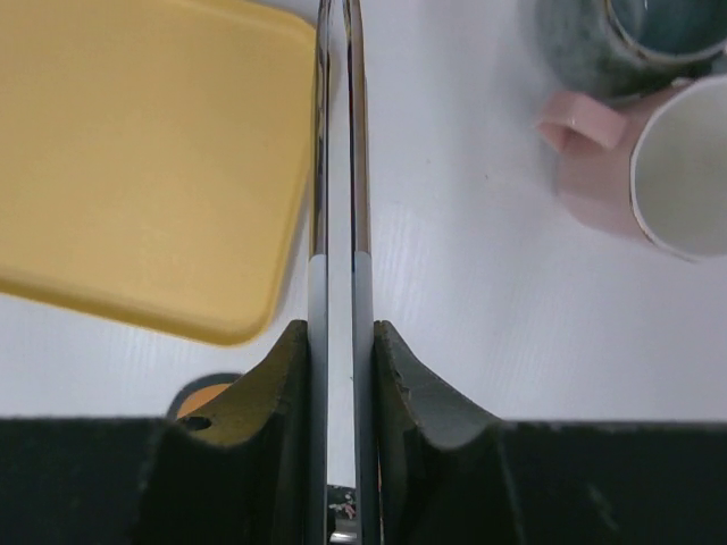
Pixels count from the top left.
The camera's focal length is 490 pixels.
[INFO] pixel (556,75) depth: 12.6 inches.
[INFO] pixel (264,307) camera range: 13.6 inches.
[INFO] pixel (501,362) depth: 14.3 inches.
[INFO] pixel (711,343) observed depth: 14.5 inches.
